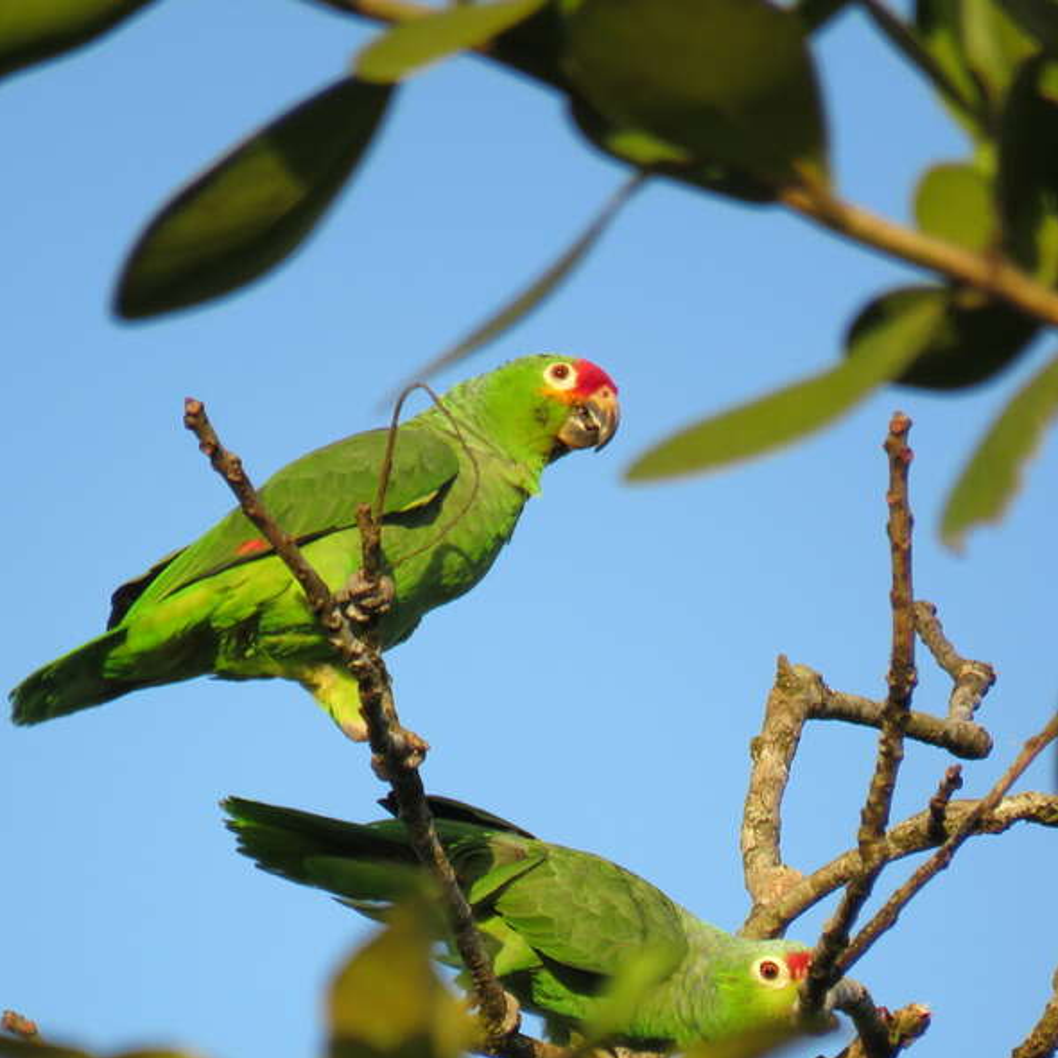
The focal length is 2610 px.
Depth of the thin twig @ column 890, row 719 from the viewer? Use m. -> 1.226 m
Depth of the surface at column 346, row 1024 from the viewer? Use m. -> 0.781 m
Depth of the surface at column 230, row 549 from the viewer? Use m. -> 1.790 m
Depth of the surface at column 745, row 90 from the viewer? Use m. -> 0.809 m
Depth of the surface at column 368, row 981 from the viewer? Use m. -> 0.779 m
